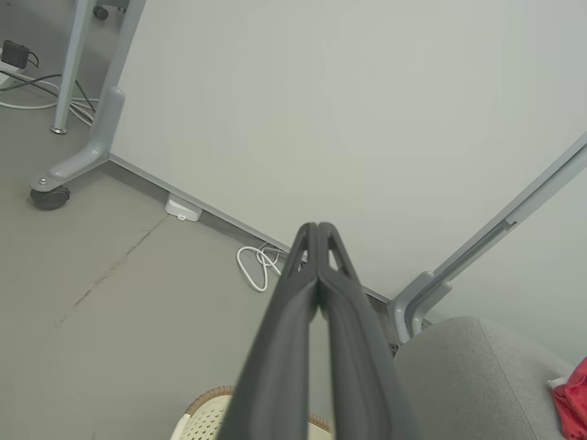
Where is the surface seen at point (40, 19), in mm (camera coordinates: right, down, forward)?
(-1104, -872, 1322)

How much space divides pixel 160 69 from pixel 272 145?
0.954 feet

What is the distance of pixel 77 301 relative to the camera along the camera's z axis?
1.885 feet

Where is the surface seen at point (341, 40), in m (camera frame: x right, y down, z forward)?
(0.100, -0.373, 0.599)

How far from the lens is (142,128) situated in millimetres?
751

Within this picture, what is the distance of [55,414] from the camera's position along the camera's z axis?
1.463 feet

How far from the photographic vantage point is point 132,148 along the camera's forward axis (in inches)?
30.83

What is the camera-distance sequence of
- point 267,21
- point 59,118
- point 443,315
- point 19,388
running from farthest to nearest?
point 443,315
point 59,118
point 267,21
point 19,388

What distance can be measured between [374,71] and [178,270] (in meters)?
0.633

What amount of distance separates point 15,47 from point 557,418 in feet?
5.156

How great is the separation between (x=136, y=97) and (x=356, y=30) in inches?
20.30

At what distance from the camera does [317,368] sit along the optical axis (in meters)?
0.719

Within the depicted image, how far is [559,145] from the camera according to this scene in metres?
0.645

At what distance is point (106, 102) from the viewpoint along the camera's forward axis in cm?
71.5

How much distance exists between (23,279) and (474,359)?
821 mm

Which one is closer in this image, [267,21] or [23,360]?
[23,360]

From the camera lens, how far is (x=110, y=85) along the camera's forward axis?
70.4 cm

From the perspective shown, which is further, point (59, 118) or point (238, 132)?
point (59, 118)

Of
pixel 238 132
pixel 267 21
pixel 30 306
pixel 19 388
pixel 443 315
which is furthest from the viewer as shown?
pixel 443 315

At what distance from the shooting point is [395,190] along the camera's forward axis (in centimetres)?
75.8

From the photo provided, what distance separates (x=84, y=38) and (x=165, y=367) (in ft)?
2.586

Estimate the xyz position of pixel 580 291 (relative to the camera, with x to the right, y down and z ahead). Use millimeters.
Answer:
(927, 234, 858)

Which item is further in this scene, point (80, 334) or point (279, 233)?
point (279, 233)
